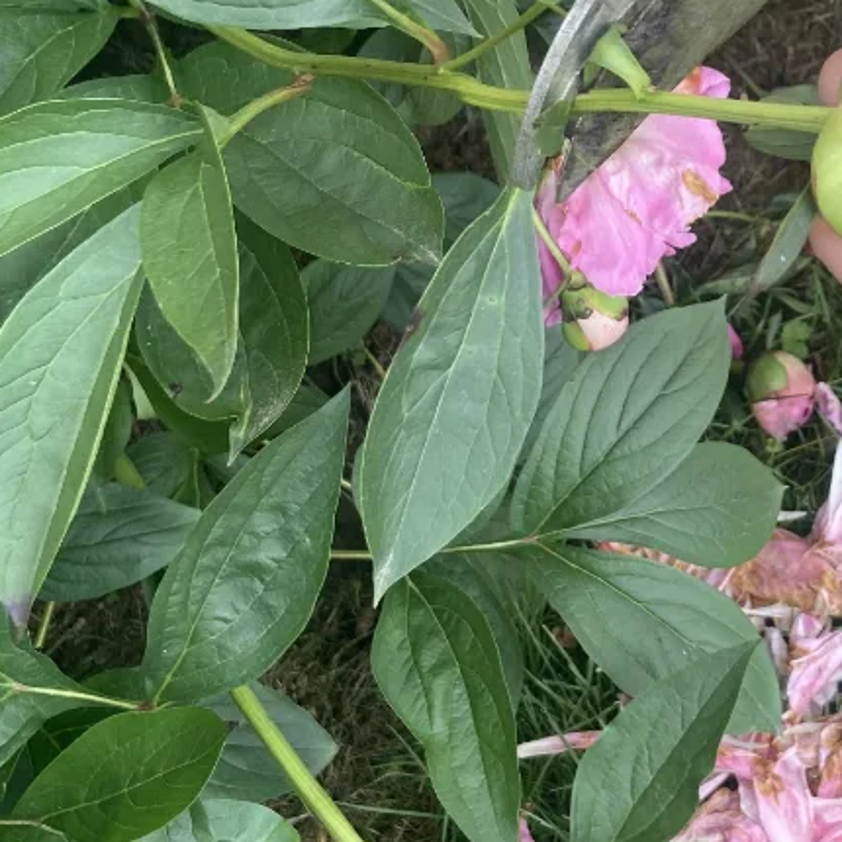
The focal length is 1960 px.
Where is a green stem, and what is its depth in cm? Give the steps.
Location: (515, 100)
Endpoints: (210, 30), (821, 124)
Size in the image = sqrt((821 - 210)^2 + (124 - 30)^2) = 618 px
Real size ≈ 9.5 cm
Distance from the camera = focal length * real size / size in the image = 1960 * 9.5 / 618 = 30.1 cm
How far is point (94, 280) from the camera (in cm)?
30.6
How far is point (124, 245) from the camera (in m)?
0.308
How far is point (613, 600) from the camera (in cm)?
39.3
